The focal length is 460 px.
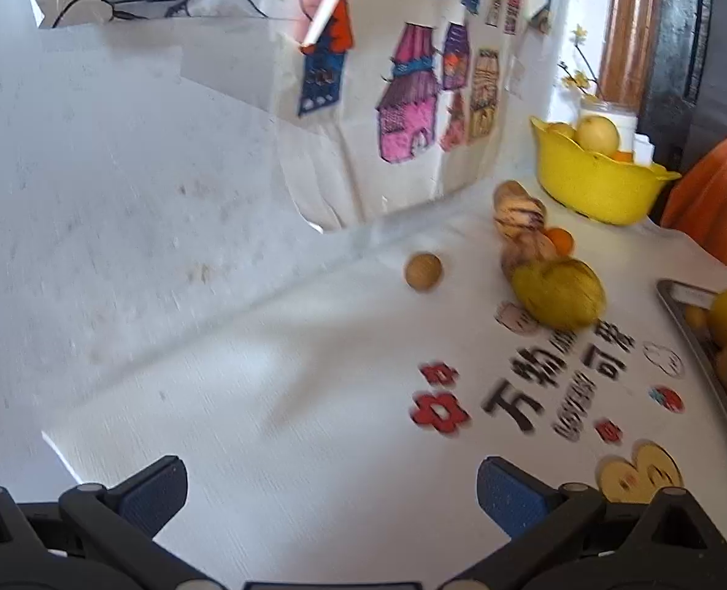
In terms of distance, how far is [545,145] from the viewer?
54.8 centimetres

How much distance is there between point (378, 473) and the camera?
190 millimetres

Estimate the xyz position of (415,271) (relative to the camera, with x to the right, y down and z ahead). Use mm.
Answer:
(37, -17, 322)

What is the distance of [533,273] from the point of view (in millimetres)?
307

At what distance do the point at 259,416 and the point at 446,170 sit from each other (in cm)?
29.2

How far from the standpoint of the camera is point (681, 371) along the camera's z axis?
293 millimetres

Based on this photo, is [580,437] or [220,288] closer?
[580,437]

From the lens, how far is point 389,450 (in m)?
0.202

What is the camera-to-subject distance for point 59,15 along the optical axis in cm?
11.9

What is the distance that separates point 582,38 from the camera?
1.871 ft

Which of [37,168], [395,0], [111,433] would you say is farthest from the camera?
[395,0]

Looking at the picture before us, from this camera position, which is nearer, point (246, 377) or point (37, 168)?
point (37, 168)

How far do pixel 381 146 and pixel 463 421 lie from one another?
20.2cm

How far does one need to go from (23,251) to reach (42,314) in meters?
0.032

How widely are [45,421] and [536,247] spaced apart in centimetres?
34.9

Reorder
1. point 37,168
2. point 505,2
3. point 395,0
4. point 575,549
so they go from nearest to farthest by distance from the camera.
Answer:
point 575,549, point 37,168, point 395,0, point 505,2

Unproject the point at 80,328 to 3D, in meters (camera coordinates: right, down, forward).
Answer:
(-0.134, 0.013, 0.186)

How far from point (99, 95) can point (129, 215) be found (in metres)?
0.060

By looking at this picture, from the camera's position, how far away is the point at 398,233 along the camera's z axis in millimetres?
387

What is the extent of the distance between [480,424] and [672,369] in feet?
0.642

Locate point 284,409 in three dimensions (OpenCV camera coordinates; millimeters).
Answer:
(-38, 55, 213)

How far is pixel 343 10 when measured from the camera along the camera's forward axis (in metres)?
0.232
